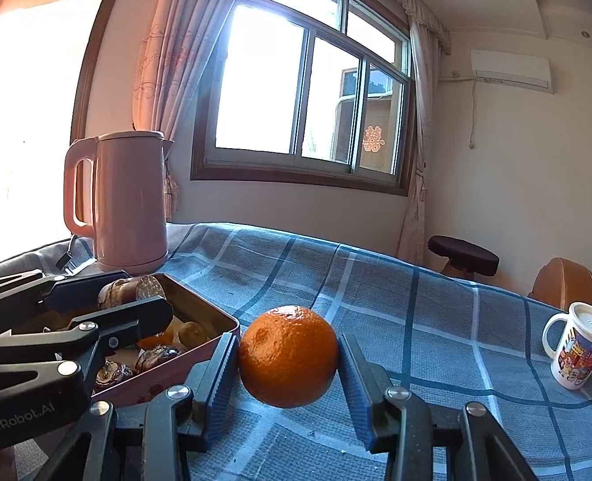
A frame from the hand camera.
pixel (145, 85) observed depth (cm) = 81.4
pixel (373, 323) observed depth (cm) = 32.8
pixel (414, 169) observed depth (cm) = 220.7
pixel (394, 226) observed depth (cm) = 225.7
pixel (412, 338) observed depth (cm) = 30.4
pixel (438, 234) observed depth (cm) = 232.0
